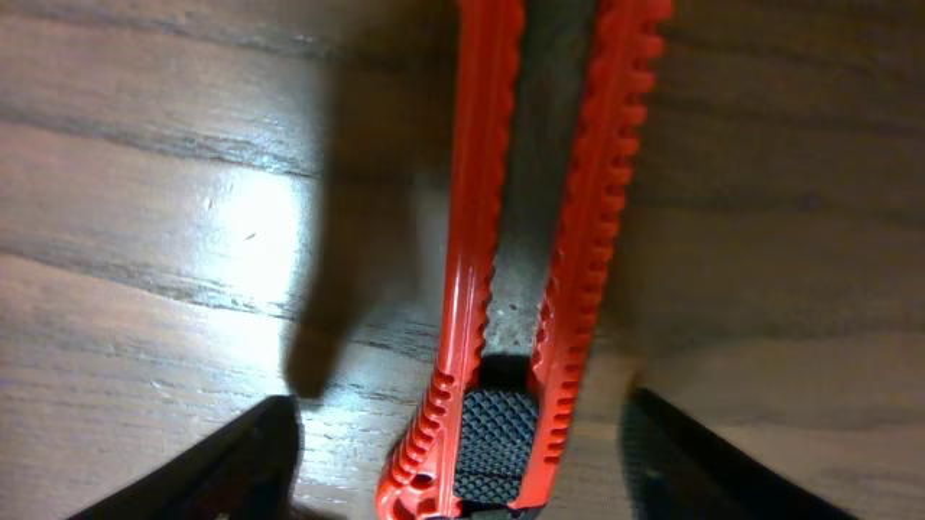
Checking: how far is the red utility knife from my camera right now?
It's roughly 9 cm from the lens.

